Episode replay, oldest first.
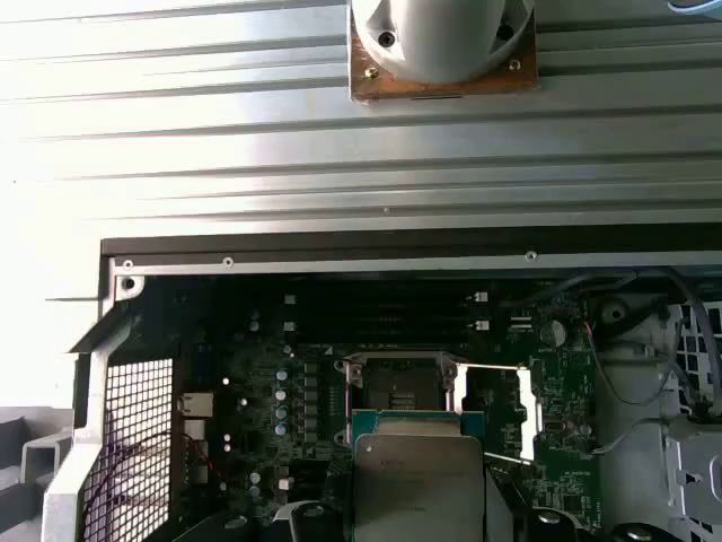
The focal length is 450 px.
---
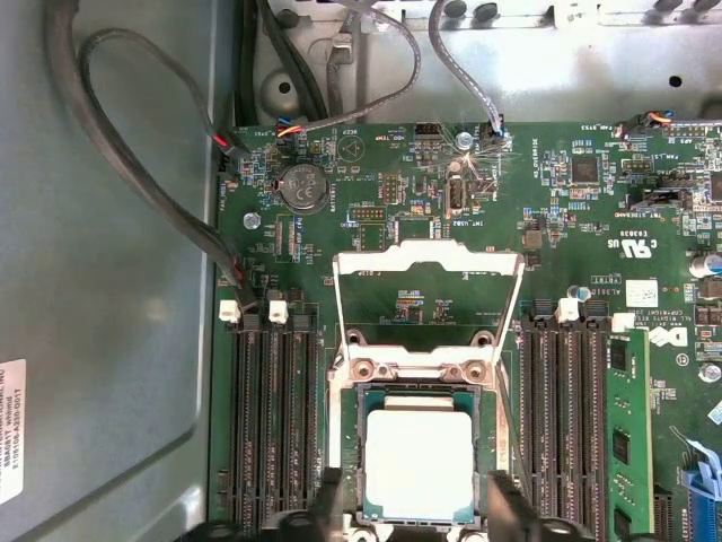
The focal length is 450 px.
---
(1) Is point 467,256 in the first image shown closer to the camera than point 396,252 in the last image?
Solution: no
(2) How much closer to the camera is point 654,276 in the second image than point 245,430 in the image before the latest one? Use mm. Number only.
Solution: 156
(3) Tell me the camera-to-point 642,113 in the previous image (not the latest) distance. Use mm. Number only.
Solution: 359
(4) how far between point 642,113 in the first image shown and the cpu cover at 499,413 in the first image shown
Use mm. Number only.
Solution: 267
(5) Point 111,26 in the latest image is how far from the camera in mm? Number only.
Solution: 125
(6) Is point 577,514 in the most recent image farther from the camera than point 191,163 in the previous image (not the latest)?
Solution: no
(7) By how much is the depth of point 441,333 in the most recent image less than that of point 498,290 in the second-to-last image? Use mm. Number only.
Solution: 156
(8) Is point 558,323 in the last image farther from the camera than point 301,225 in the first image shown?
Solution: no
